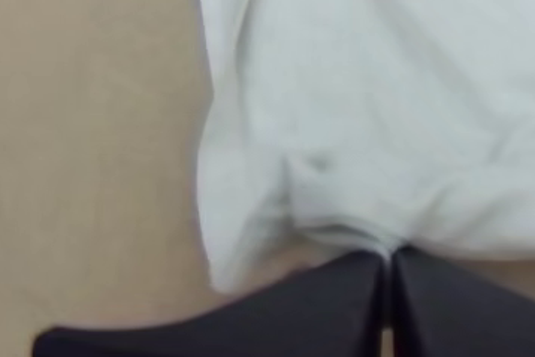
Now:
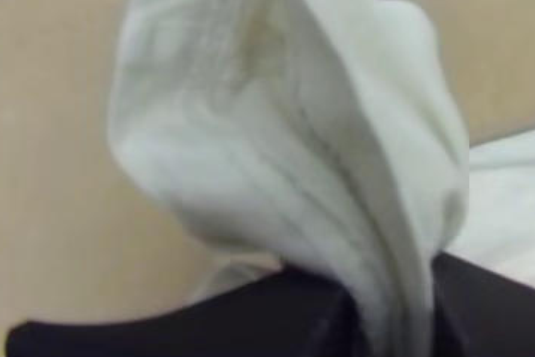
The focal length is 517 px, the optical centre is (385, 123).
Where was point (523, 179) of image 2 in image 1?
out of view
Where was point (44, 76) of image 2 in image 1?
out of view
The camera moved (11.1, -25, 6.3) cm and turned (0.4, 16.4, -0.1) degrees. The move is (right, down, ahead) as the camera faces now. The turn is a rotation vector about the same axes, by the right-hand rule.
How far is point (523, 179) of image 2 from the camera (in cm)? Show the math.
Match in image 1: out of view, so can't triangulate
Depth ≈ 30.3 cm
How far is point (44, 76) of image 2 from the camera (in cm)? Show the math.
Match in image 1: out of view, so can't triangulate
Depth ≈ 22.5 cm
